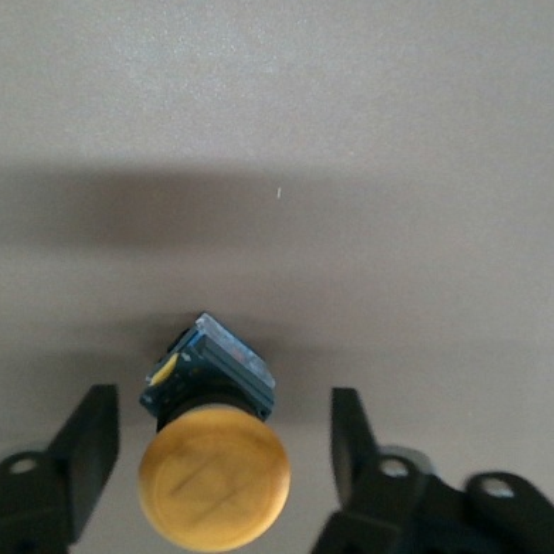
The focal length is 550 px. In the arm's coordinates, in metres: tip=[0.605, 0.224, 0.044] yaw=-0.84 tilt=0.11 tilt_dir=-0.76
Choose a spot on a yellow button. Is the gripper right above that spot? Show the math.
Yellow button: at (214, 482)
Going straight down, the gripper lands at: (228, 415)
Error right in the picture ≈ -0.006 m
Error up in the picture ≈ -0.002 m
Picture right, in the arm's axes = (cos(yaw), sin(yaw)) = (cos(-0.84), sin(-0.84)) = (0.667, -0.745)
Picture up, in the arm's axes = (-sin(yaw), cos(yaw)) = (0.745, 0.667)
Move = error right × picture right + error up × picture up = -0.006 × (0.667, -0.745) + (-0.002) × (0.745, 0.667) = (-0.005, 0.003) m
Goal = tip + move = (0.605, 0.224) + (-0.005, 0.003) = (0.600, 0.227) m
Distance to move = √((-0.005)² + 0.003²) = 0.006 m
Lined up (within 0.02 m)? 0.006 < 0.02, so yes
